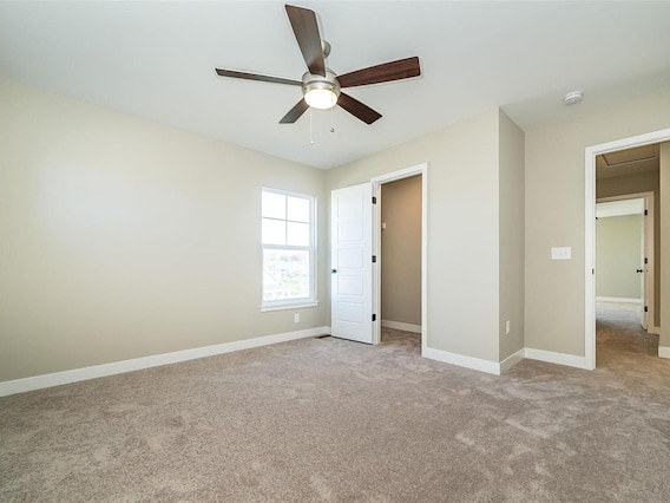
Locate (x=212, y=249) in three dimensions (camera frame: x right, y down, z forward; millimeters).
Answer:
(-1400, -19, 3890)

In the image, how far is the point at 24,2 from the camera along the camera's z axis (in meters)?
1.97

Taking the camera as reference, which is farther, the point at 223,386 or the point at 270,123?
the point at 270,123

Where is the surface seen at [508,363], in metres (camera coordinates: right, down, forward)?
(1.71, 1.10, 3.18)

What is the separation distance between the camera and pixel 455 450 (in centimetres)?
177

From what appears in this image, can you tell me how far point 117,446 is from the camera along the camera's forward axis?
191 cm

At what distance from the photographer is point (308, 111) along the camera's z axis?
127 inches

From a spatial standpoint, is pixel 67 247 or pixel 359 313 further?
pixel 359 313

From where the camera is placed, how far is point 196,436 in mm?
2006

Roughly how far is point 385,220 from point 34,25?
4.45m

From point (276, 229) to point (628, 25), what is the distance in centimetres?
383

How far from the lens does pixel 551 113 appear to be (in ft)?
10.4

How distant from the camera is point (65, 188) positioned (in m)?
2.98

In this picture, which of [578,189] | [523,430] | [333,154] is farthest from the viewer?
[333,154]

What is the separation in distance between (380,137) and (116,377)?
3.57 meters

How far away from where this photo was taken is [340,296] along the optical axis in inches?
185

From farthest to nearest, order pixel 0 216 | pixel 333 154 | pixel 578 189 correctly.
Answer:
pixel 333 154
pixel 578 189
pixel 0 216

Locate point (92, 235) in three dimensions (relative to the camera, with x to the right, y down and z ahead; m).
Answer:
(-2.19, -0.14, 3.10)

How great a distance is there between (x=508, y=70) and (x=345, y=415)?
2.79 m

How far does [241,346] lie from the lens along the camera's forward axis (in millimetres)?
4050

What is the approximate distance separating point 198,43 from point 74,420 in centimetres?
261

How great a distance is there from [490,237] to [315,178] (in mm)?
2749
